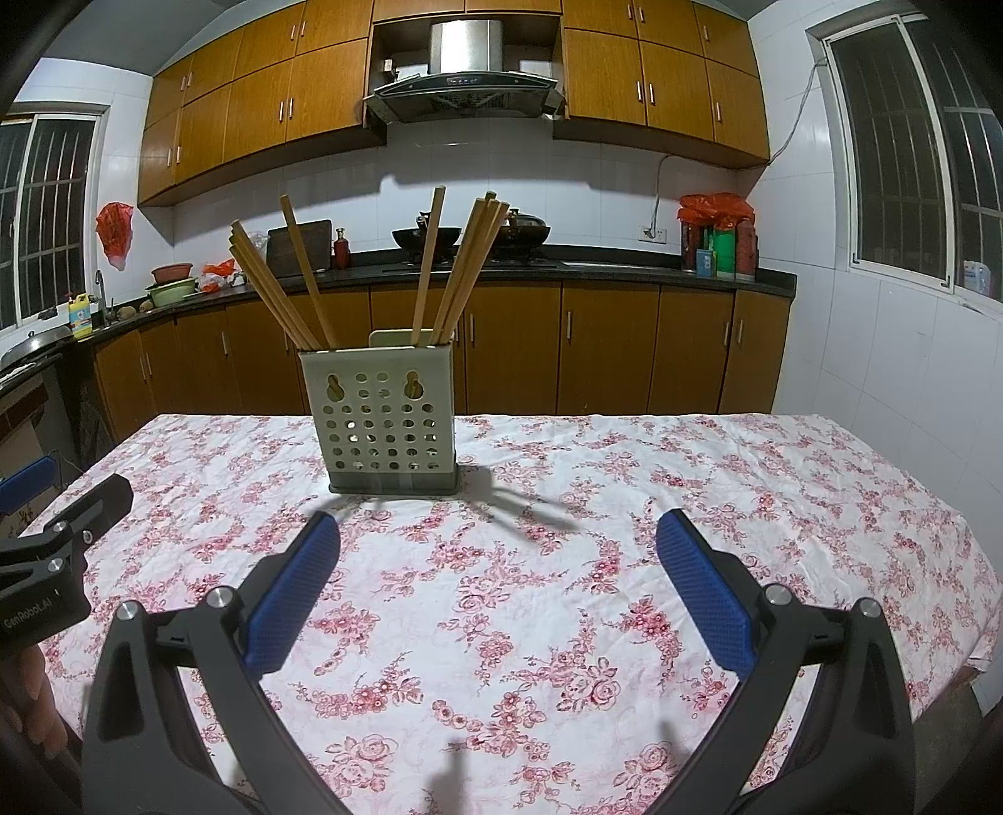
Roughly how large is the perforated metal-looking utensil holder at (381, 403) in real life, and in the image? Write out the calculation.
Actual size ≈ 15.8 cm
Opposite edges: (374, 331), (382, 494)
Apparent size = √((382 - 374)² + (494 - 331)²) = 163 px
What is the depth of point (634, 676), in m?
0.18
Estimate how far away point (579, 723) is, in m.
0.15
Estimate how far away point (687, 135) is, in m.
1.34
